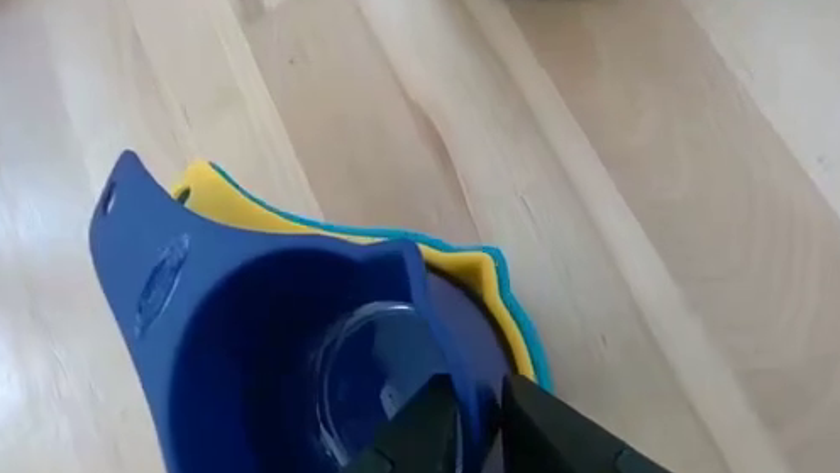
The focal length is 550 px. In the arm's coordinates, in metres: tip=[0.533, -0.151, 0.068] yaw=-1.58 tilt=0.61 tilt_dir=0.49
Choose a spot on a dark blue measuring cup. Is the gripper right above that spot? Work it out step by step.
Dark blue measuring cup: at (290, 331)
Where the gripper would land: (529, 392)
Gap right in the image ≈ -0.047 m
Gap up in the image ≈ 0.015 m
Image right, in the arm's axes = (cos(yaw), sin(yaw)) = (cos(-1.58), sin(-1.58)) = (-0.009, -1.000)
Image up, in the arm's axes = (-sin(yaw), cos(yaw)) = (1.000, -0.009)
Move = gap right × image right + gap up × image up = -0.047 × (-0.009, -1.000) + 0.015 × (1.000, -0.009) = (0.015, 0.047) m
New position = tip + move = (0.533, -0.151) + (0.015, 0.047) = (0.548, -0.104) m
Distance to move = √(0.015² + 0.047²) = 0.049 m
Lined up (within 0.02 m)? 0.049 ≥ 0.02, so no
